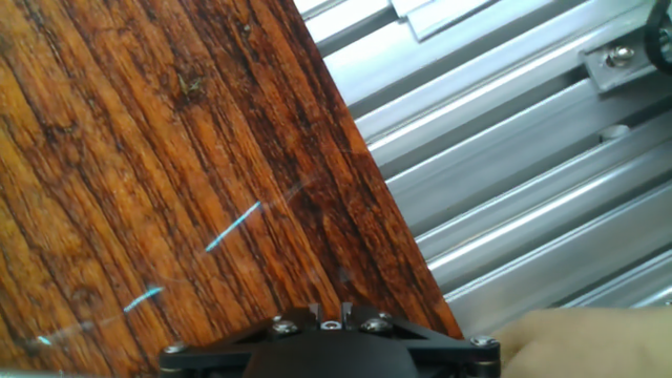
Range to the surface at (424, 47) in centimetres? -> 27.5 cm.
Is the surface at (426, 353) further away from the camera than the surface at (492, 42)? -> No.
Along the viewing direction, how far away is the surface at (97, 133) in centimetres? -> 27.0 cm.
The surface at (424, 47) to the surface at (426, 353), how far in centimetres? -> 19.8 cm.
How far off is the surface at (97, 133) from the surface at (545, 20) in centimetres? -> 26.5 cm.
